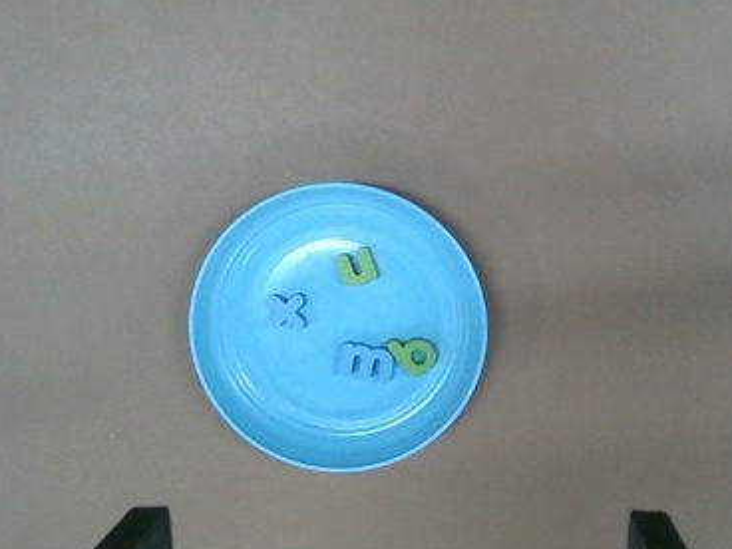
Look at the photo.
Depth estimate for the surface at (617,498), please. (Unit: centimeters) 55.5
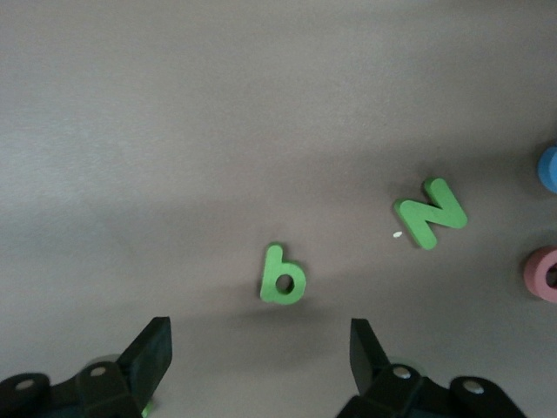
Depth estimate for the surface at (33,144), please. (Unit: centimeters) 17.6
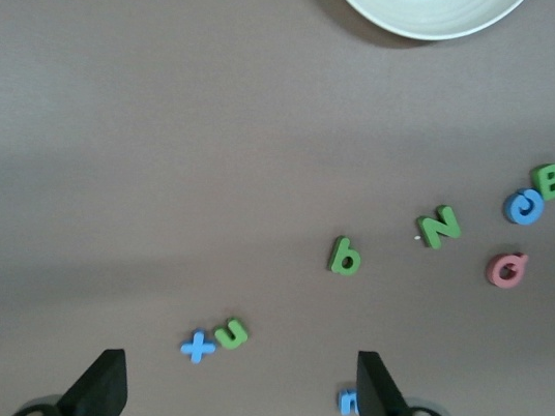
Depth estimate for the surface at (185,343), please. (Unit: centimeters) 35.1
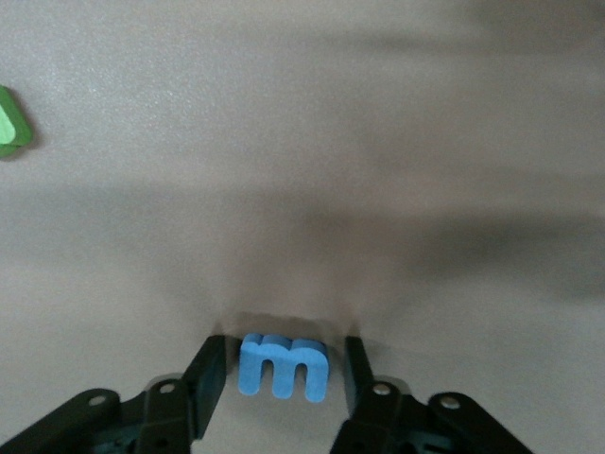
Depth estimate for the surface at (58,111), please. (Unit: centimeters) 13.7
